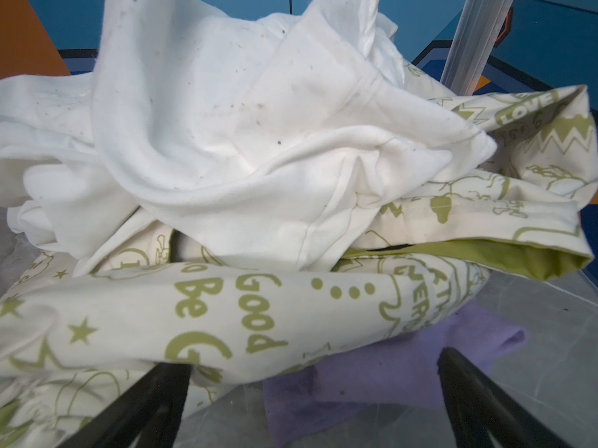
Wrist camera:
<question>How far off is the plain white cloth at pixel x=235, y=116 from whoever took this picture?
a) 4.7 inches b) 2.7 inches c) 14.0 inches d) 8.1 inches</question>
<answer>a) 4.7 inches</answer>
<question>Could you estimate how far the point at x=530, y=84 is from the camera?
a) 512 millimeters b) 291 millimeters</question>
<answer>b) 291 millimeters</answer>
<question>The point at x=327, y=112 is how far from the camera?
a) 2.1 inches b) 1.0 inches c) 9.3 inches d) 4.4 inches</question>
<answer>d) 4.4 inches</answer>
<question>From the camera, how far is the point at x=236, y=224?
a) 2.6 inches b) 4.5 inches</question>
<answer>b) 4.5 inches</answer>
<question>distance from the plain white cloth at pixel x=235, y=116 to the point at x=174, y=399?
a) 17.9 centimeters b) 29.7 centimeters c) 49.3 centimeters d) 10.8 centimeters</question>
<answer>d) 10.8 centimeters</answer>
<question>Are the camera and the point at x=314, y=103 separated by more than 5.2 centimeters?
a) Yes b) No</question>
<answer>a) Yes</answer>
